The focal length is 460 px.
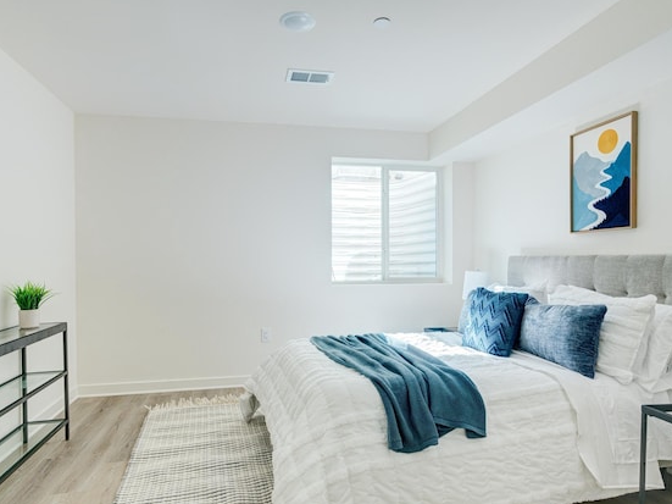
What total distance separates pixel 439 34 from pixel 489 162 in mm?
2151

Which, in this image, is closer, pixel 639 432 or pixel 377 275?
pixel 639 432

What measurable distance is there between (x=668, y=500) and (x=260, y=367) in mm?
2364

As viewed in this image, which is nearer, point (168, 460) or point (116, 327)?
point (168, 460)

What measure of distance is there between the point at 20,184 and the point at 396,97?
283 cm

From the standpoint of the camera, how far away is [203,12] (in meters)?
2.46

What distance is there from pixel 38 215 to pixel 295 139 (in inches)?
90.2

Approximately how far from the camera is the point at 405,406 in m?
2.04

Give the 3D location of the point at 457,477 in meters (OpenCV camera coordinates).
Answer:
(0.54, 1.00, 2.01)

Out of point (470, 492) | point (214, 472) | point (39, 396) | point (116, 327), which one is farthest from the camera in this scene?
point (116, 327)

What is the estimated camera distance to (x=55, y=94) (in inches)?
141

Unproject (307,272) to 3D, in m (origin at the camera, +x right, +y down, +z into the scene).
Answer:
(-0.28, 0.21, 4.47)

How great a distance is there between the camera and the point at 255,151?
173 inches

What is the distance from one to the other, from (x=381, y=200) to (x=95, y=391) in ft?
10.9

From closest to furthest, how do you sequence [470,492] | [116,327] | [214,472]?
[470,492], [214,472], [116,327]

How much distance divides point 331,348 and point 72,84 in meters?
2.73

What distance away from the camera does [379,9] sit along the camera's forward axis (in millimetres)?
2465

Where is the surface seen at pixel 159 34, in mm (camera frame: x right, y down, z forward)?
(-1028, -1258, 2672)

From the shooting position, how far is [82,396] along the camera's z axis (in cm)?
397

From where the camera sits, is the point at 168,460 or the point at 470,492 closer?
the point at 470,492

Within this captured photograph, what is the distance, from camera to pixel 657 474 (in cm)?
218

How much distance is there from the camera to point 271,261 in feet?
14.4

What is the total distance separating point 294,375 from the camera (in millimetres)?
2443
